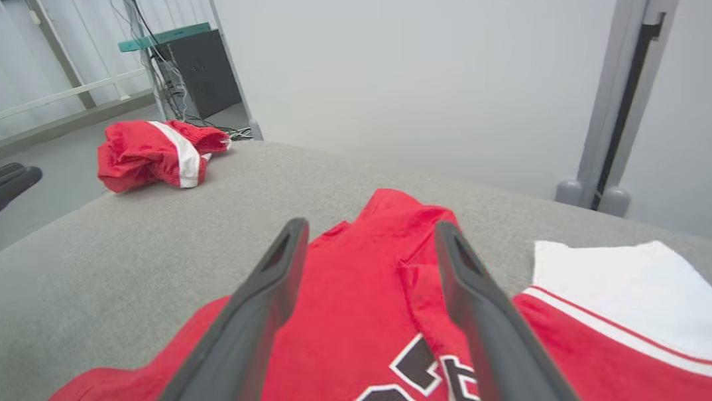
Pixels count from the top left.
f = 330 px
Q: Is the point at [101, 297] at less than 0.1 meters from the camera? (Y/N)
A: N
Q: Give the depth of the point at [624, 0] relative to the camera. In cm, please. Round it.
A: Approximately 39 centimeters.
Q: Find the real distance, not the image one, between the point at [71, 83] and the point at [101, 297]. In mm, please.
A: It comes to 2908 millimeters.
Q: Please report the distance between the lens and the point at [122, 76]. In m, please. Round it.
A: 2.50 meters or so.
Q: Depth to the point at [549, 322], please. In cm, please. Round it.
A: The depth is 18 centimeters.
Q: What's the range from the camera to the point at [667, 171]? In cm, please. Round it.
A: Its depth is about 44 centimeters.
